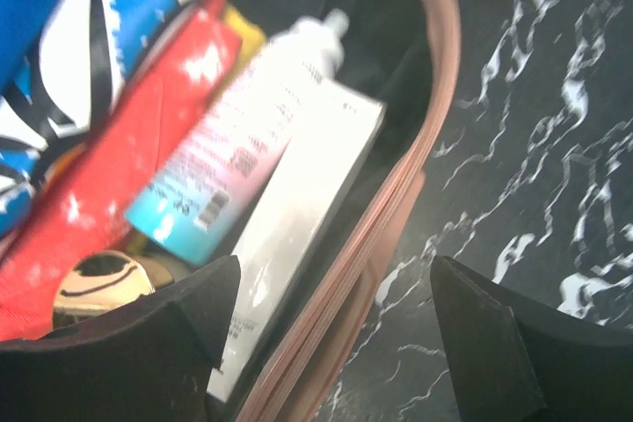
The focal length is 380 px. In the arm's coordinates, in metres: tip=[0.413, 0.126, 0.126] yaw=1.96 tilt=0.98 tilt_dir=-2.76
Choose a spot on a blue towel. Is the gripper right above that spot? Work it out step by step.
Blue towel: at (5, 22)
Where the gripper would land: (333, 263)
Gap right in the image ≈ -0.138 m
Gap up in the image ≈ 0.101 m
Image right, in the arm's axes = (cos(yaw), sin(yaw)) = (cos(1.96), sin(1.96)) = (-0.379, 0.925)
Image up, in the arm's axes = (-sin(yaw), cos(yaw)) = (-0.925, -0.379)
Move = gap right · image right + gap up · image up = -0.138 · (-0.379, 0.925) + 0.101 · (-0.925, -0.379) = (-0.041, -0.166) m
Goal = tip + move = (0.413, 0.126) + (-0.041, -0.166) = (0.372, -0.040) m
Distance to move = √((-0.041)² + (-0.166)²) = 0.171 m
Lined up (within 0.02 m)? 0.171 ≥ 0.02, so no
